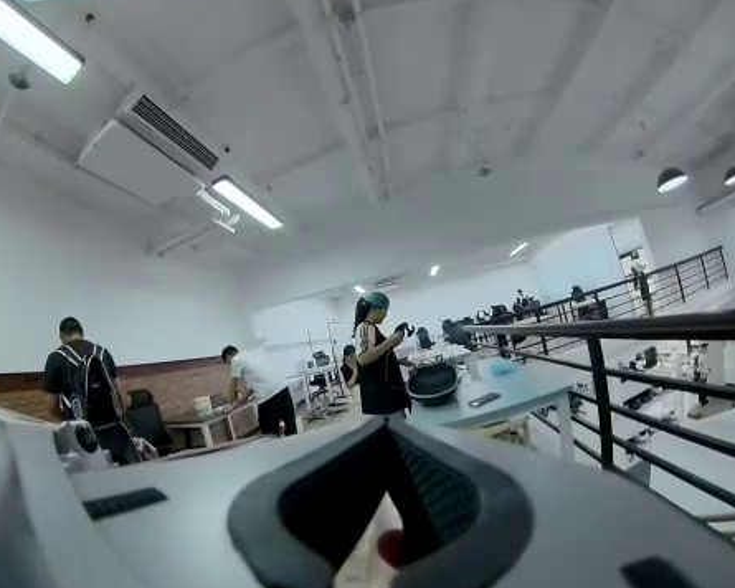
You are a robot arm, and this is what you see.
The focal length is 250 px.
Question: Find the depth of the point at (476, 430). Answer in meters. Reply in plain English.
Answer: The camera sees the point at (476, 430) at a depth of 0.96 meters.

Question: Find the depth of the point at (275, 91). Answer in meters. Reply in plain English.
Answer: The camera sees the point at (275, 91) at a depth of 1.86 meters.

Question: Find the depth of the point at (349, 228). Answer in meters. Reply in plain English.
Answer: The camera sees the point at (349, 228) at a depth of 4.07 meters.

